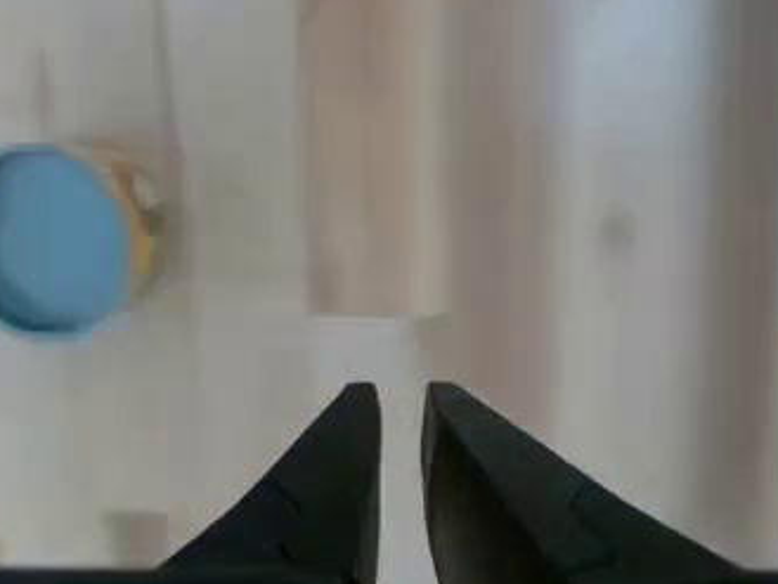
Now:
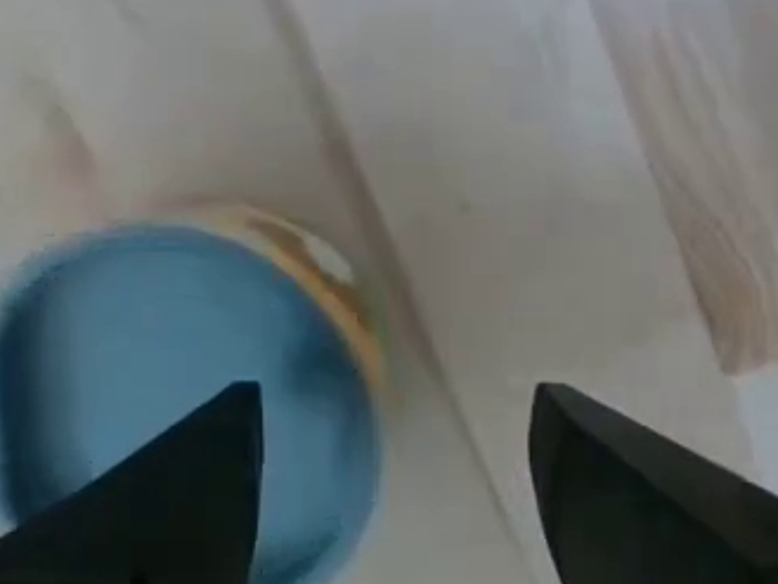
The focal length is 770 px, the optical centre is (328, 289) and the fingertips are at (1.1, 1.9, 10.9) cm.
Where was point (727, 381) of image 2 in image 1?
[312, 318]
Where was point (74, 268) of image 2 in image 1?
[22, 159]
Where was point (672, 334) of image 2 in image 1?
[290, 288]
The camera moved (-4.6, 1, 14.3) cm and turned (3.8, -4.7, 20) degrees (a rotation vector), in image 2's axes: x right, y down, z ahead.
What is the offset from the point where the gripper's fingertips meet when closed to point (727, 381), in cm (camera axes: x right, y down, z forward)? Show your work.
Match in image 1: (312, 318)
Lens distortion: small
Corrected for the turn = (312, 318) rotated by (-3.8, 4.7, -20) degrees = (394, 361)
Parallax in x = 394 - 727 = -333 px
Pixels from centre = 394 - 328 = 66 px
Depth = (focal length * move right - pixels from centre * move ahead) / parallax = (770 * (-4.6) - 66 * 14.3) / (-333) = (-3542 - 943.8) / (-333) = -4485.8 / (-333) = 13.5 cm
Right of the camera = (x - centre x) * depth / focal length = (727 - 328) * 13.5 / 770 = 7.0 cm
Down from the camera = (y - centre y) * depth / focal length = (381 - 289) * 13.5 / 770 = 1.6 cm
Offset = (right, down, depth) - fingertips = (7.0, 1.6, 13.5) - (1.1, 1.9, 10.9) = (5.9, -0.3, 2.6) cm
If I closed now, would that point be between the fingertips? no
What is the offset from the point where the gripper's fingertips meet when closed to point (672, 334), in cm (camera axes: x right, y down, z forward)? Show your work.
Match in image 1: (290, 288)
Lens distortion: small
Corrected for the turn = (290, 288) rotated by (-3.8, 4.7, -20) degrees = (363, 340)
Parallax in x = 363 - 672 = -309 px
Pixels from centre = 363 - 328 = 35 px
Depth = (focal length * move right - pixels from centre * move ahead) / parallax = (770 * (-4.6) - 35 * 14.3) / (-309) = (-3542 - 500.5) / (-309) = -4042.5 / (-309) = 13.1 cm
Right of the camera = (x - centre x) * depth / focal length = (672 - 328) * 13.1 / 770 = 5.9 cm
Down from the camera = (y - centre y) * depth / focal length = (334 - 289) * 13.1 / 770 = 0.8 cm
Offset = (right, down, depth) - fingertips = (5.9, 0.8, 13.1) - (1.1, 1.9, 10.9) = (4.8, -1.1, 2.2) cm
If I closed now, would that point be between the fingertips? no
